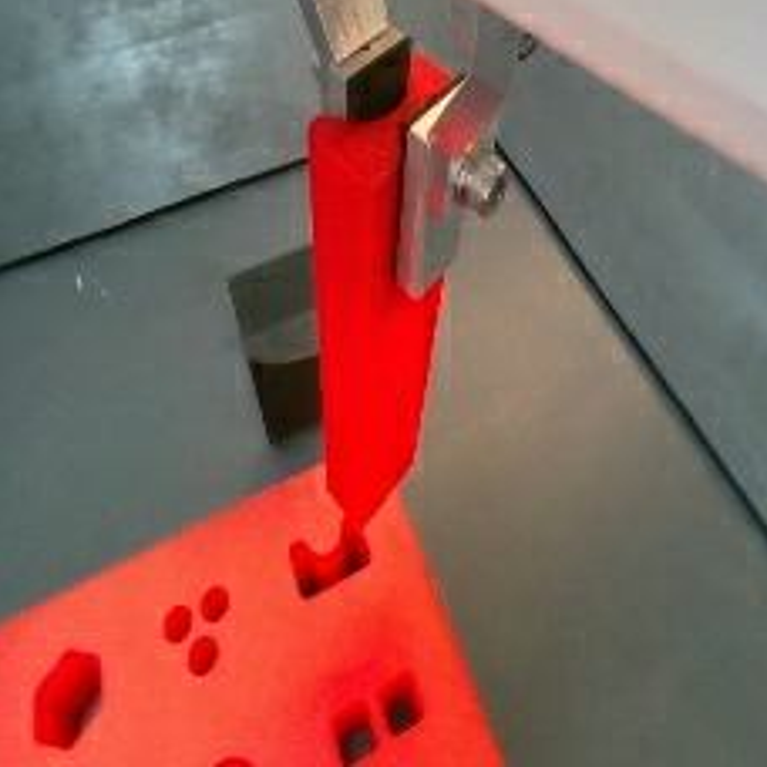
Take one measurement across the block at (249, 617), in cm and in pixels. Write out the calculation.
Real size ≈ 22.9 cm
Edge pixels: (15, 617), (442, 617)
Apparent size = 442 - 15 = 427 px
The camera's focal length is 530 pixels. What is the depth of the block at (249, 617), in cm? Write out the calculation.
Depth = focal length × real size / apparent size = 530 × 22.9 / 427 = 28.4 cm
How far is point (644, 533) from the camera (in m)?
0.341
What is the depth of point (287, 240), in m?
0.491
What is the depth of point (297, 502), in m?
0.308
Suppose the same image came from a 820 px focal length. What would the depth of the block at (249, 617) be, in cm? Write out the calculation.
Depth = focal length × real size / apparent size = 820 × 22.9 / 427 = 44.0 cm
